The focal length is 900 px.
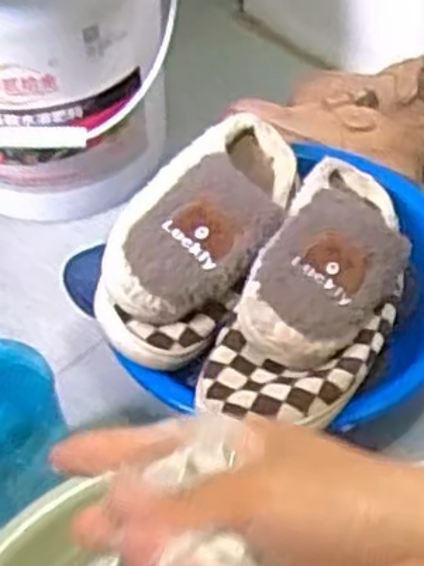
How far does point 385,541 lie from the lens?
0.27 meters

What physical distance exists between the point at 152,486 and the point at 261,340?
0.43 meters

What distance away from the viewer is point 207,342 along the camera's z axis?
0.77 m

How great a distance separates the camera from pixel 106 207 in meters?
1.04

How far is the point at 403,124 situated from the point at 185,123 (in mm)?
350

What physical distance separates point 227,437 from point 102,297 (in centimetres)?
45.7

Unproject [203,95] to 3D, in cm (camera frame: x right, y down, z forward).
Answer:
(-0.9, -25.3, 127.7)

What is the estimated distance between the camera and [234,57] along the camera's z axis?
1264 millimetres

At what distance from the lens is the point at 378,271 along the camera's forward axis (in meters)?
0.75

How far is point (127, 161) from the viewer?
971 mm

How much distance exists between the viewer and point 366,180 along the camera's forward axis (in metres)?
0.88

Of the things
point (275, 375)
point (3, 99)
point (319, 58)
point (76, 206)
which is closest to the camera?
point (275, 375)

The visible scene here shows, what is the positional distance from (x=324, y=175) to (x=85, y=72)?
0.25m

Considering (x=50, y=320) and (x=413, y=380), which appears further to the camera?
(x=50, y=320)

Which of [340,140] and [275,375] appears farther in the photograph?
[340,140]

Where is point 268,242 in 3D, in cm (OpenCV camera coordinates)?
(4.9, -3.3, 77.7)

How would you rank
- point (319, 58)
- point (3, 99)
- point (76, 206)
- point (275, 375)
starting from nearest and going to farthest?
point (275, 375)
point (3, 99)
point (76, 206)
point (319, 58)

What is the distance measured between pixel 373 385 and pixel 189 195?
228 mm

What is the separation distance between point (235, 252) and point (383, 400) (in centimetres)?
17.8

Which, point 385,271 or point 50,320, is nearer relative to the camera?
point 385,271

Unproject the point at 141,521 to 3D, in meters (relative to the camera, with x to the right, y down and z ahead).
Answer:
(-0.024, 0.081, 0.301)

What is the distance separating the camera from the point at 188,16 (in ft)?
4.18

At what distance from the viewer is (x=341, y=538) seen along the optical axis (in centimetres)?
27.5
